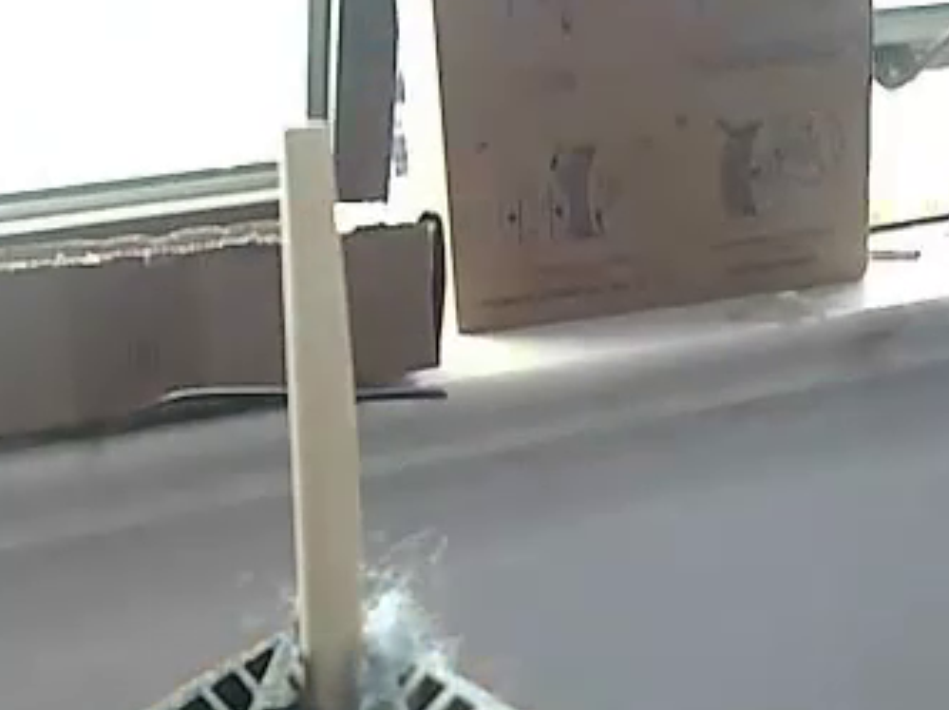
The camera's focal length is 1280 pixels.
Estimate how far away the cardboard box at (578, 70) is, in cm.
51.1
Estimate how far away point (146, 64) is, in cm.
77.7
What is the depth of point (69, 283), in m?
0.390
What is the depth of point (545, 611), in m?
0.500
